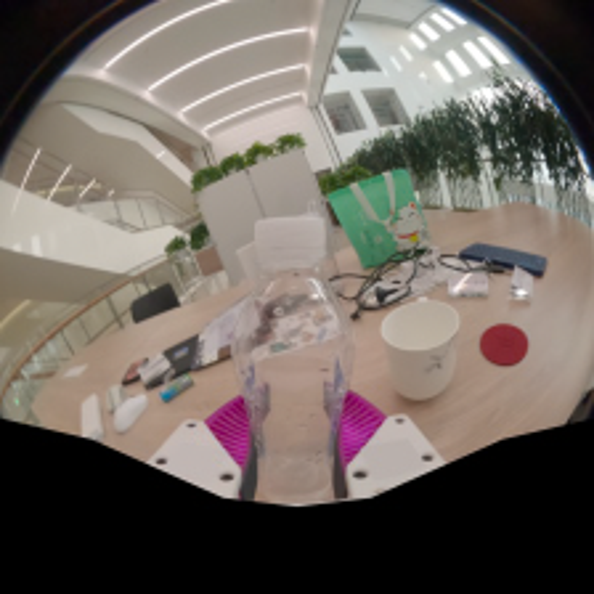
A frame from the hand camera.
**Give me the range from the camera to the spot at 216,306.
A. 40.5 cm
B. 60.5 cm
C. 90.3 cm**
C

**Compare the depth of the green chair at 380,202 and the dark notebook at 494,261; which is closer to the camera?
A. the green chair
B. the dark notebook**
B

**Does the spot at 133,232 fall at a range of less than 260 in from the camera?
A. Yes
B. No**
A

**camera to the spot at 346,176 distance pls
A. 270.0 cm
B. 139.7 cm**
A

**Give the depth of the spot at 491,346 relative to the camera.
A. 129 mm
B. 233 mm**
B

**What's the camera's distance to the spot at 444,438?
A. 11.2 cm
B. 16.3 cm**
B

